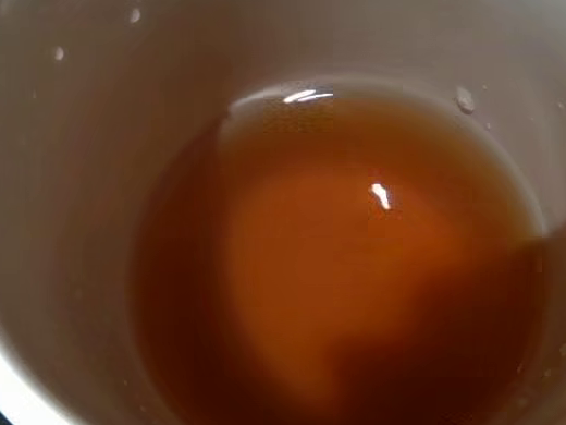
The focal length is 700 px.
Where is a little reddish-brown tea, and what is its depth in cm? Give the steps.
Location: (337, 286)
Opposite edges: (135, 315), (539, 251)
Span in the image = sqrt((539 - 135)^2 + (315 - 251)^2) = 409 px
Real span ≈ 6.2 cm
Depth = focal length * real span / span in the image = 700 * 6.2 / 409 = 10.6 cm
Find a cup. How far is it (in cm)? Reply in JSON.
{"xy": [115, 38], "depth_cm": 8.7}
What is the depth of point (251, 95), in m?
0.111
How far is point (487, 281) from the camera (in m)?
0.107
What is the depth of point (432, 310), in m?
0.109
